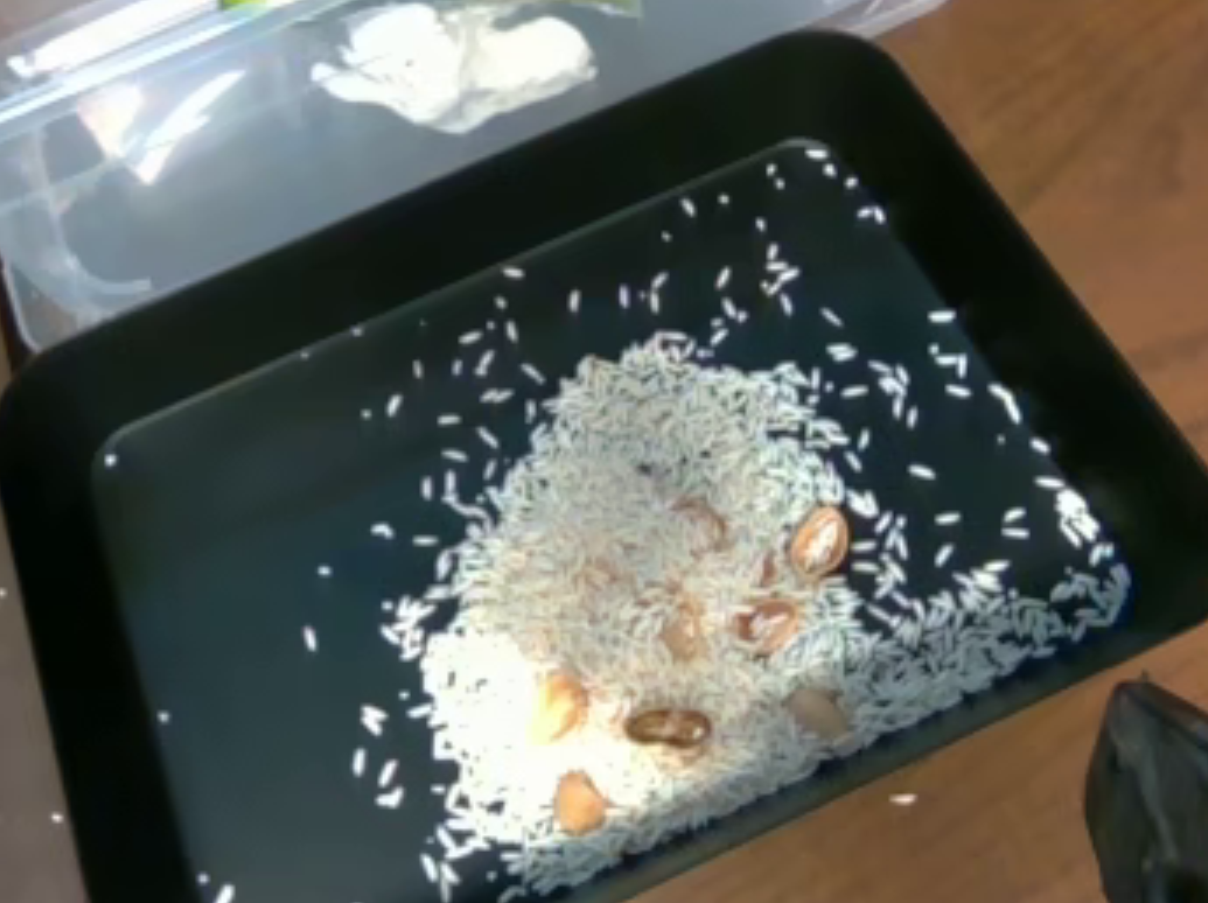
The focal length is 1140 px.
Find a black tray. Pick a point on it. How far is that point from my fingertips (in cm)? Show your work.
Where the fingertips would meet: pixel (512, 780), depth: about 9.5 cm
Black tray: pixel (201, 449), depth: about 33.0 cm
Forward = object depth - fingertip depth = 33.0 - 9.5 = 23.5 cm
Right of the fingertips: about -9.1 cm
Down from the fingertips: about -1.0 cm
Straight-line distance = sqrt(forward^2 + right^2 + down^2) = sqrt(23.5^2 + (-9.1)^2 + (-1.0)^2) = 25.2 cm
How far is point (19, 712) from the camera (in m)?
0.304
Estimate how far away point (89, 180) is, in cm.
30.4
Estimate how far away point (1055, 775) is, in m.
0.266
